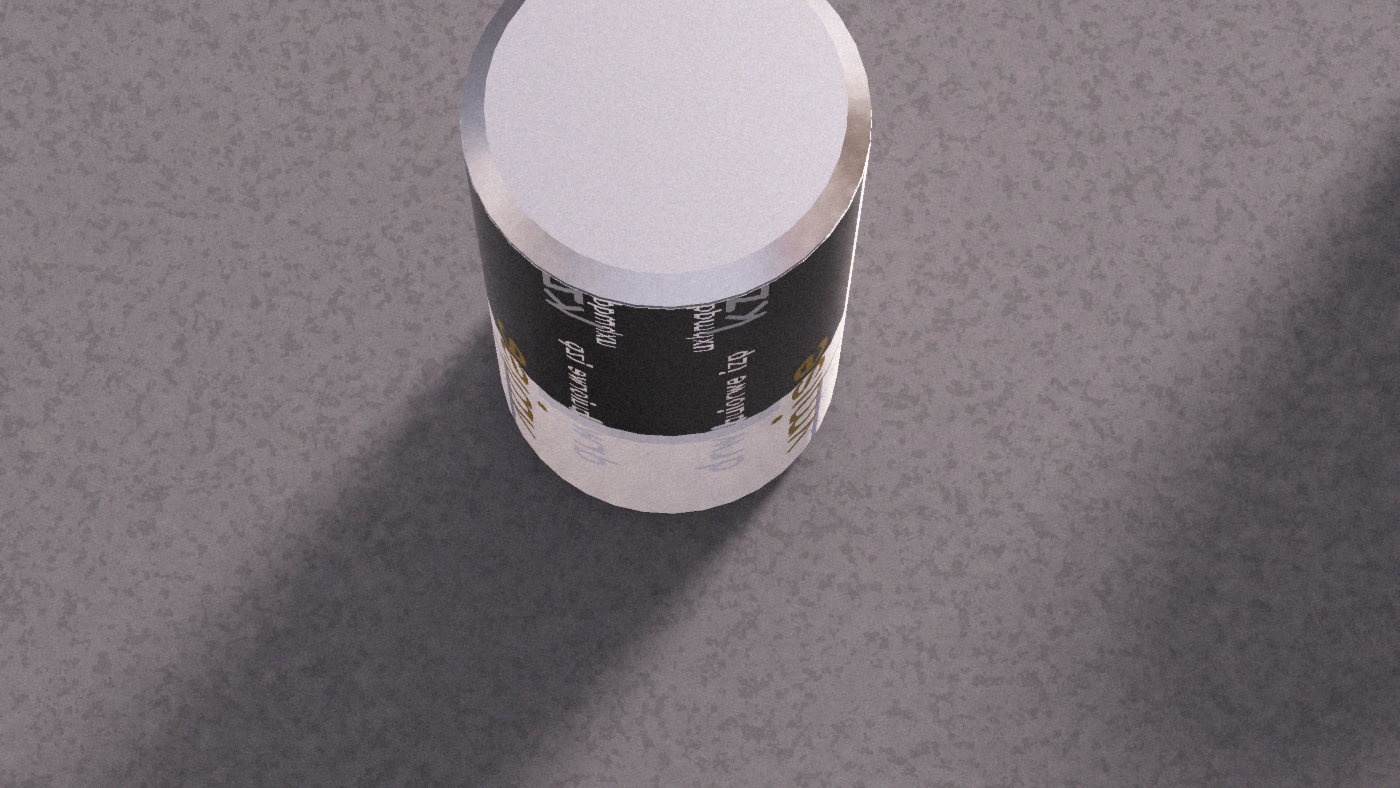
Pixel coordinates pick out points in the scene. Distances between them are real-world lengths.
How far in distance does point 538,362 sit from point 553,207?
0.056m

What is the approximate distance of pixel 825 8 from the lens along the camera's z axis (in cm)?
49.8

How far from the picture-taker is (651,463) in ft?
1.838

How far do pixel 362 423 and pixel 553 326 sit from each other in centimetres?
10.3

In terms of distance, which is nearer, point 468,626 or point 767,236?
point 767,236

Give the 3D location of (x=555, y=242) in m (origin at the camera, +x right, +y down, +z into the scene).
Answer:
(-0.023, -0.024, 0.482)

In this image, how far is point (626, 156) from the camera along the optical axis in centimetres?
48.6

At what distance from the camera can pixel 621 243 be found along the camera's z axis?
482 millimetres

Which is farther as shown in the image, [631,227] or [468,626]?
[468,626]

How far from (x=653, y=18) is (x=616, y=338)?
0.170 ft

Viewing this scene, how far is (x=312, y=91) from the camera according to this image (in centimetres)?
62.3

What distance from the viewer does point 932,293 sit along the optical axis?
610 millimetres

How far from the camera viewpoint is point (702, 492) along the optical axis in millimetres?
579

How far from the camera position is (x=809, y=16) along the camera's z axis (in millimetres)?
495

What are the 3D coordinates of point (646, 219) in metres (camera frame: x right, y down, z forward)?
(-0.008, -0.027, 0.483)

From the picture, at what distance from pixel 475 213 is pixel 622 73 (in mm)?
36

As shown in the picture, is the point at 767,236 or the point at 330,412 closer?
the point at 767,236

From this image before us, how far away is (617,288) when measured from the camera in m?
0.482

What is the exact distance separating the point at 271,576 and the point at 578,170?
0.462 ft

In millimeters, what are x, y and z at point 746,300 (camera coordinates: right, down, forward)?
(7, -15, 487)

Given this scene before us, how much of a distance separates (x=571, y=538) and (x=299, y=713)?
0.202 ft
